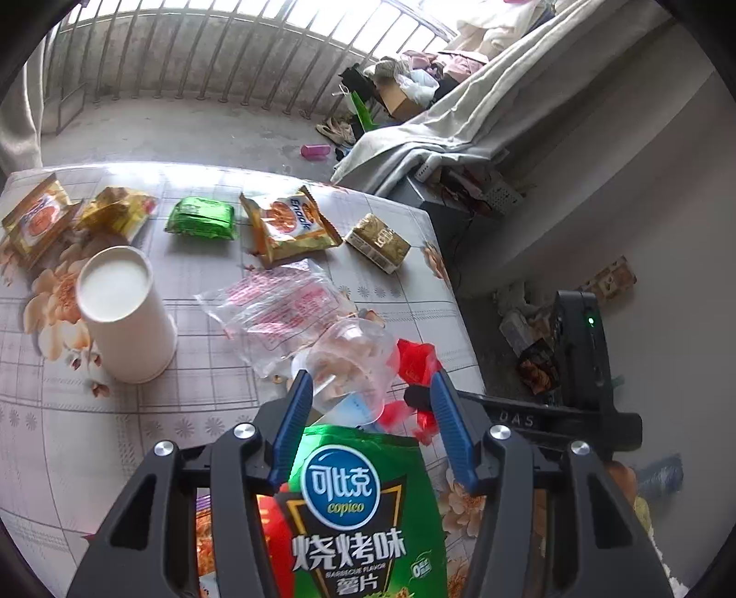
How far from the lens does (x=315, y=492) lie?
13.7 cm

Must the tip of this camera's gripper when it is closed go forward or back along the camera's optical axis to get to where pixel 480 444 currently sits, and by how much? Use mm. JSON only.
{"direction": "back", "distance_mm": 56}

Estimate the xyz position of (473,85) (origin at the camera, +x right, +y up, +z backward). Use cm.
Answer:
(36.0, 76.5, -68.9)

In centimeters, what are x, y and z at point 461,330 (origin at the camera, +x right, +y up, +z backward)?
(13.5, -2.9, -39.1)

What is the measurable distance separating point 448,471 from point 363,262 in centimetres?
26.9

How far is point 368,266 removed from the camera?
1.174 ft

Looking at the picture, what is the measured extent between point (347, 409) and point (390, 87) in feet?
4.588

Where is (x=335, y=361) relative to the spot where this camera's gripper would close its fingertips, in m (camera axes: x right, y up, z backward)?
(-0.024, -0.005, -0.083)

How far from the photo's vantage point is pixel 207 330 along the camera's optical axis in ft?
0.705

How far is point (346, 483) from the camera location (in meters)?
0.152

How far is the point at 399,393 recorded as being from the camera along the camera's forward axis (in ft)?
0.937

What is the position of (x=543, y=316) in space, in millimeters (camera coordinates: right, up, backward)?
(1008, -38, -1404)

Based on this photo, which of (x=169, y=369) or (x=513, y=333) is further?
(x=513, y=333)

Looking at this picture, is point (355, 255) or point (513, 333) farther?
point (513, 333)

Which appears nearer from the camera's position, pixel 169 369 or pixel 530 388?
pixel 169 369

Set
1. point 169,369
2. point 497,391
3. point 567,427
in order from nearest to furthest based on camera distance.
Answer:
point 567,427
point 169,369
point 497,391

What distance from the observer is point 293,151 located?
1.270 meters

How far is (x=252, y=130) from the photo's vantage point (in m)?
1.201

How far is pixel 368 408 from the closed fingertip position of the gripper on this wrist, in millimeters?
101

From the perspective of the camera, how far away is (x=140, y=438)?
14.2cm

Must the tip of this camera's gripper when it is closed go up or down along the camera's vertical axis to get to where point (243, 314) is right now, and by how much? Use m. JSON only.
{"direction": "up", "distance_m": 0.031}

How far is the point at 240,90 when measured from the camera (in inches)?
48.38

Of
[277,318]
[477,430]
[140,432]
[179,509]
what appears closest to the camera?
[179,509]

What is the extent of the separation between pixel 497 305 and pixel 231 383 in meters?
1.564

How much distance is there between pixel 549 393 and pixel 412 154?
1.429 m

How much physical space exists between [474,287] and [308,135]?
4.256 ft

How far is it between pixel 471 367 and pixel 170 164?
488 mm
